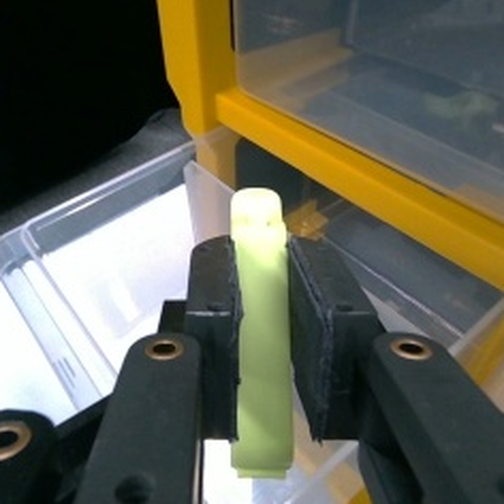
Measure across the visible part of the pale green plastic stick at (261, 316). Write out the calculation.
Real size ≈ 6.8 cm
Edge pixels: (261, 188), (261, 477)
Apparent size = 477 − 188 = 289 px
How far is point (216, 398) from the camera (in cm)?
7.8
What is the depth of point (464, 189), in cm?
11.9
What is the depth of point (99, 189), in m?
0.16
